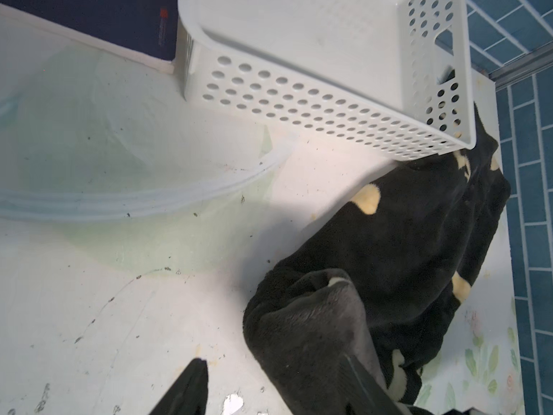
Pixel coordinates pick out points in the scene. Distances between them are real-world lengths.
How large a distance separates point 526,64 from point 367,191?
1.871 feet

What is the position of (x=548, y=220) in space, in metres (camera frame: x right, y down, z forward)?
(0.572, 0.025, 0.504)

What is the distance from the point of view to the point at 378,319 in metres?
0.261

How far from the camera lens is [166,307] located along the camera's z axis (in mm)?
193

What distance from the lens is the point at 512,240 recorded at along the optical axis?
0.554 m

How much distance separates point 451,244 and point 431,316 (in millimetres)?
102

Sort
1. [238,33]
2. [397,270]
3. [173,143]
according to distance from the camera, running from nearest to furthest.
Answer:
[173,143] → [238,33] → [397,270]

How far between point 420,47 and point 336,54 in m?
0.133

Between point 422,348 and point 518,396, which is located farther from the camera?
point 518,396

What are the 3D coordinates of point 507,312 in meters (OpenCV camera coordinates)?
(0.468, 0.199, 0.480)

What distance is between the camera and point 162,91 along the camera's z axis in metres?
0.208

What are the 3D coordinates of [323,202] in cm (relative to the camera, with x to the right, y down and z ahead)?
(5.4, -0.4, 27.7)

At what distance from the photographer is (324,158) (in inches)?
11.15

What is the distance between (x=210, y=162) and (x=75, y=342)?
0.160 m

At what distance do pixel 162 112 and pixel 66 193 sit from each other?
9.1 centimetres

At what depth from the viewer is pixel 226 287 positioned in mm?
216

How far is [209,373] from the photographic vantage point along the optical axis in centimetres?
20.2

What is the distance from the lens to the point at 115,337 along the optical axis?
6.89 inches

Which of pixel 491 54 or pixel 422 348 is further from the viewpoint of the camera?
pixel 491 54

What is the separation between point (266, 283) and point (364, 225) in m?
0.131

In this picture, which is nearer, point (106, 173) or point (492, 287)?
point (106, 173)

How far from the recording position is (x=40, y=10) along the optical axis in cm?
17.4

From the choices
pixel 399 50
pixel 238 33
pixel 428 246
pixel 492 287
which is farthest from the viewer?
pixel 492 287
